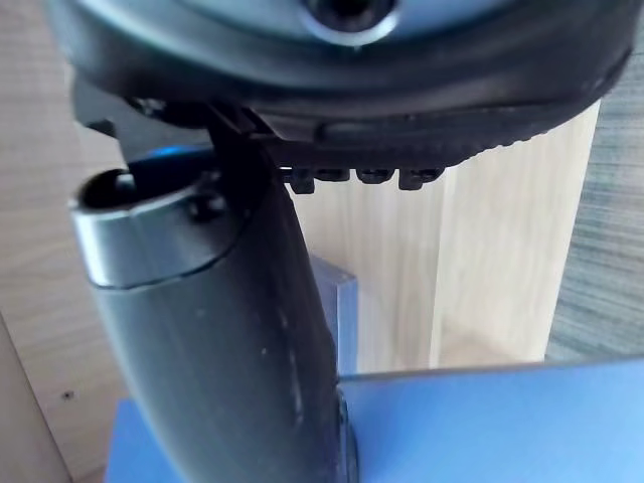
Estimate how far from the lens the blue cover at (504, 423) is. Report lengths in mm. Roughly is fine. 107
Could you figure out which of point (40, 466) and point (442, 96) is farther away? point (40, 466)
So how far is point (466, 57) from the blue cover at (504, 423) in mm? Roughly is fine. 118
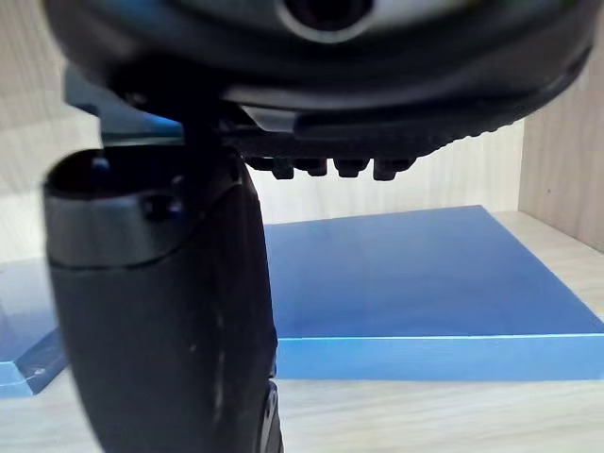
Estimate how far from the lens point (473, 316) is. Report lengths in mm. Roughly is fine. 183
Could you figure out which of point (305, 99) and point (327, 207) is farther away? point (327, 207)
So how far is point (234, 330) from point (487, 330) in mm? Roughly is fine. 175
